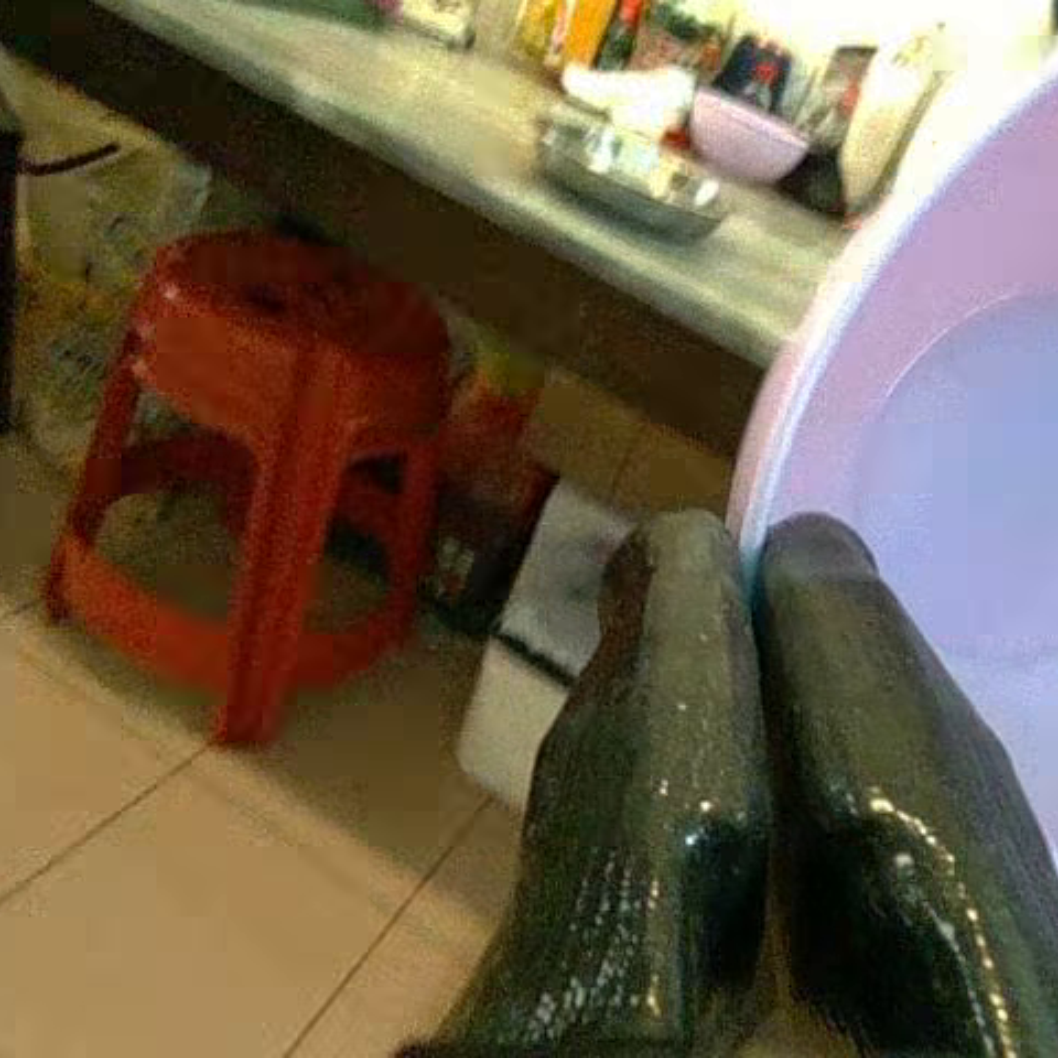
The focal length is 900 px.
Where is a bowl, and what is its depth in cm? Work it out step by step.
Location: (750, 144)
Endpoints: (691, 115), (793, 167)
Span in the image = √((793 − 691)² + (167 − 115)²) = 114 px
Physical span ≈ 12.4 cm
Distance = focal length × physical span ÷ span in the image = 900 × 12.4 ÷ 114 = 97.9 cm
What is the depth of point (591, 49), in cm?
98.0
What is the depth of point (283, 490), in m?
0.858
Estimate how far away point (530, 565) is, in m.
1.034
